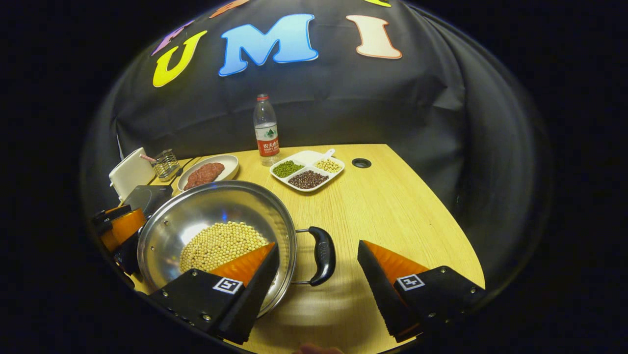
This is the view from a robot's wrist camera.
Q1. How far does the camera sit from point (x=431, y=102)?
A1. 0.39 m

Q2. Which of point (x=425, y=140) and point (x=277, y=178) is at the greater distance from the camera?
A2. point (x=425, y=140)

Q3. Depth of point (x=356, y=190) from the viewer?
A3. 0.33 m

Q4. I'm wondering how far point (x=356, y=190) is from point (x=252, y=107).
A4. 0.45 m

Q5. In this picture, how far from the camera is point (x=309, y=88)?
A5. 0.42 m

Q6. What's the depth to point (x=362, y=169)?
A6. 0.40 m

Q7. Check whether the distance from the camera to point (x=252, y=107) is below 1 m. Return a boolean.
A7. true

